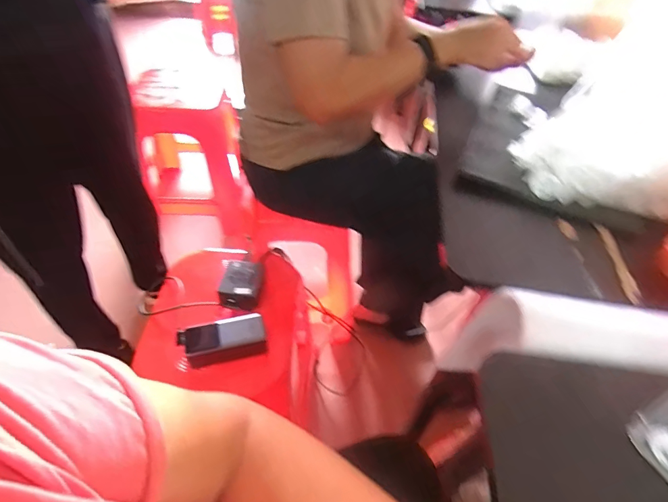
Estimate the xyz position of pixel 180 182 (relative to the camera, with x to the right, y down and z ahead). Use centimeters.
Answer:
(-68.7, -30.6, 178.1)

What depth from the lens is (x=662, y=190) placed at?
0.504 metres

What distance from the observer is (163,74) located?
1.281 meters

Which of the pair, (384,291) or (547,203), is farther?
(384,291)

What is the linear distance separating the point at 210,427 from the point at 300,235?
0.678 m

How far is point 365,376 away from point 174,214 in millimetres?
844

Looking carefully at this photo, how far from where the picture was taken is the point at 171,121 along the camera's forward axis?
3.984ft

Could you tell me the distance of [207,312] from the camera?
0.713 m

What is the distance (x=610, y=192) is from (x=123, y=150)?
0.851m

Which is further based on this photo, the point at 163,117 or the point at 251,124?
the point at 163,117

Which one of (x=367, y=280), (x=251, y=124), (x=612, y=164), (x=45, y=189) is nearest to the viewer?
(x=612, y=164)

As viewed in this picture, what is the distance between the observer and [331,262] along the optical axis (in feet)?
3.383

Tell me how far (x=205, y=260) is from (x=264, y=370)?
26.4cm

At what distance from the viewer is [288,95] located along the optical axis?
0.730 m

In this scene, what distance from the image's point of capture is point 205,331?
0.673 m

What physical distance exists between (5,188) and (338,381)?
0.912 m

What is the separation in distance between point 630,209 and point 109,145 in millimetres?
902

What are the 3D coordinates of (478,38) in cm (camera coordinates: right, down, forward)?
(23.6, -34.7, 65.1)

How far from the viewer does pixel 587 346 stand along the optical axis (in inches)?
15.78

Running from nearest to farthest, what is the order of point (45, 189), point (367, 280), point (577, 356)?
point (577, 356)
point (45, 189)
point (367, 280)

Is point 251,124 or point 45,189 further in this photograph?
point 45,189

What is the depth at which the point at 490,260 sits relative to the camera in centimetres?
65.1

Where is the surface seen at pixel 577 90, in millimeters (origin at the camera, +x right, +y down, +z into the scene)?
(442, -291, 721)
